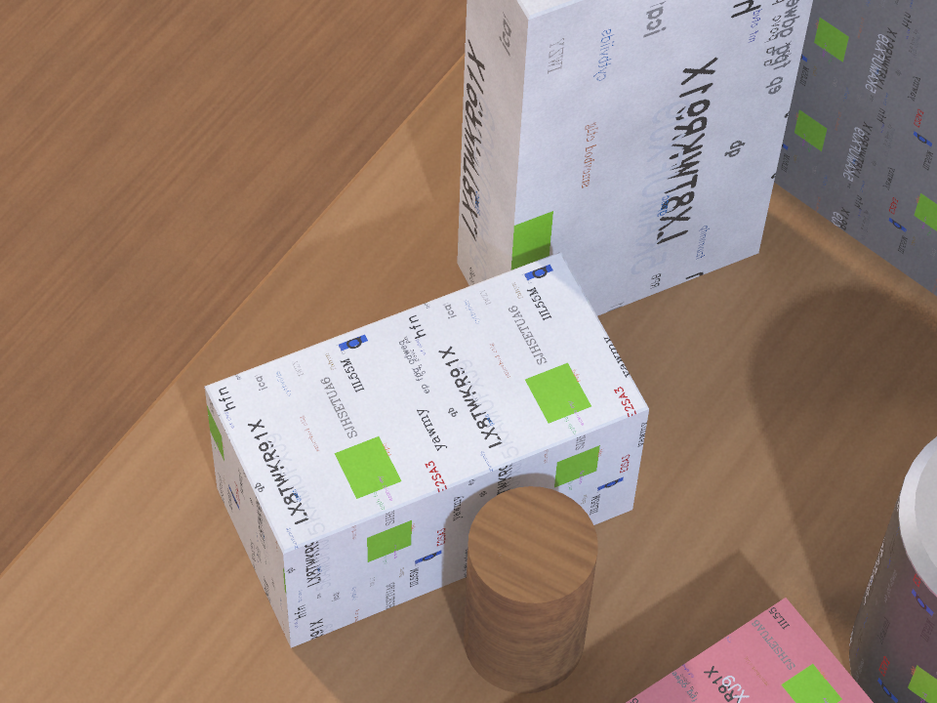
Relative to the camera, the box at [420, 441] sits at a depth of 846 mm.
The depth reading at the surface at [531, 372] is 859 mm.
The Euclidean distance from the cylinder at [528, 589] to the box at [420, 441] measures 60 mm.
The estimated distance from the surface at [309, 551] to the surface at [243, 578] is 73 mm.
